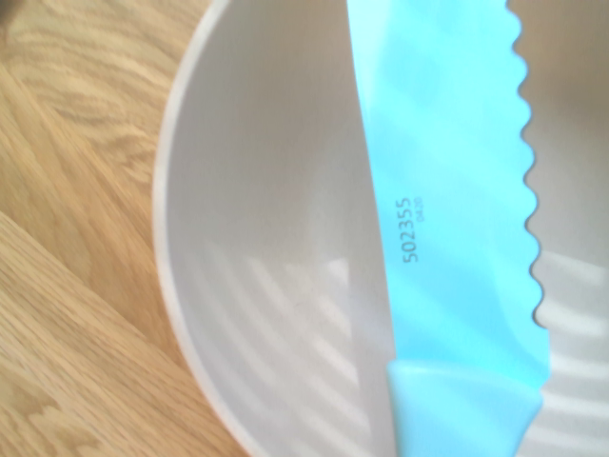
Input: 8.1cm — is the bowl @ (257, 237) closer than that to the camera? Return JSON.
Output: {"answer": false}
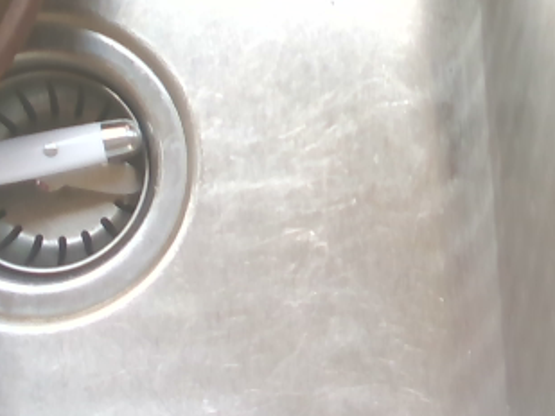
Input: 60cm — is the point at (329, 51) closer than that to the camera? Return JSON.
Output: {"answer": true}
